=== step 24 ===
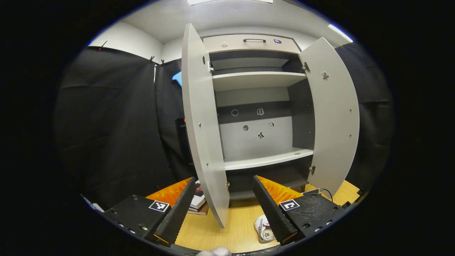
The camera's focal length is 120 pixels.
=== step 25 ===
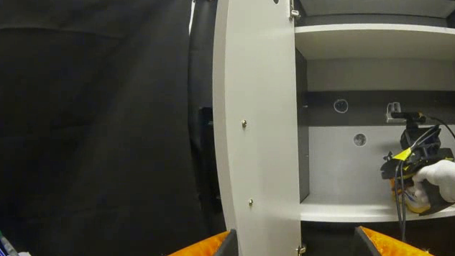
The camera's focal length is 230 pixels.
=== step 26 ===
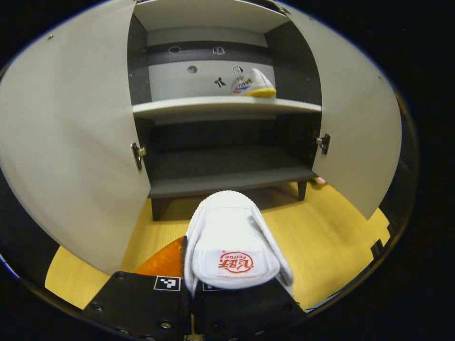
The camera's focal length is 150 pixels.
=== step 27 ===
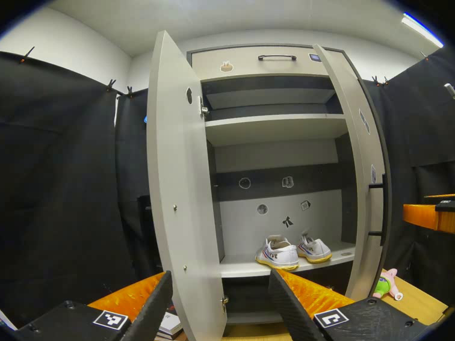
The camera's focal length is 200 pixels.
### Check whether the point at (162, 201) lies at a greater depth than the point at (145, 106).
no

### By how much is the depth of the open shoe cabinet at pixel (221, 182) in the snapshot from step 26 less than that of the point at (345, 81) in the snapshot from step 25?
249 mm

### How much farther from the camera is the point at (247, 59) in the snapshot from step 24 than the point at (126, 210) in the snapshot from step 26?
301 mm

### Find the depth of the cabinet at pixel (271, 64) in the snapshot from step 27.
roughly 449 mm

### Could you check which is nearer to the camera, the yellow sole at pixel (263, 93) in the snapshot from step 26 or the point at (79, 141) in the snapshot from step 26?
the point at (79, 141) in the snapshot from step 26

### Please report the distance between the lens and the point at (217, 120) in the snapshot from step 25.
roughly 212 mm

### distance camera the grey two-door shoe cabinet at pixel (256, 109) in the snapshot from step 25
roughly 263 mm

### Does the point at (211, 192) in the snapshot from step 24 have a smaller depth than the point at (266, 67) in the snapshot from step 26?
yes

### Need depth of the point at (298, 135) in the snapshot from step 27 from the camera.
roughly 632 mm

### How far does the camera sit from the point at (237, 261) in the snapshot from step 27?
roughly 534 mm

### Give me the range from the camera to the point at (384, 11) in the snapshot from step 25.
roughly 473 mm

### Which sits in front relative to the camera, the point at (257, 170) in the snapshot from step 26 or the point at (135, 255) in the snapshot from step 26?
the point at (135, 255) in the snapshot from step 26

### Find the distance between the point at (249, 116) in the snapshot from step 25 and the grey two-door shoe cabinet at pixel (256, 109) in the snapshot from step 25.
roughly 22 mm

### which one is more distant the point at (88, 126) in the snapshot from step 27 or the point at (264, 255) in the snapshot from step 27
the point at (88, 126) in the snapshot from step 27

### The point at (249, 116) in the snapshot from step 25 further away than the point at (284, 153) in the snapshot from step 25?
no

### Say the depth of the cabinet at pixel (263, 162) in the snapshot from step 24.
roughly 464 mm

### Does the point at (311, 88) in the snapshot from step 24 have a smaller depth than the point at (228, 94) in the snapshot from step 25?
no

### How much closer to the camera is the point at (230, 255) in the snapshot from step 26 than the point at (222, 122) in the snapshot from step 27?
377 mm

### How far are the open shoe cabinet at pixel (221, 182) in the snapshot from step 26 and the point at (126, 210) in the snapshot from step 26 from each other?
roughly 210 mm

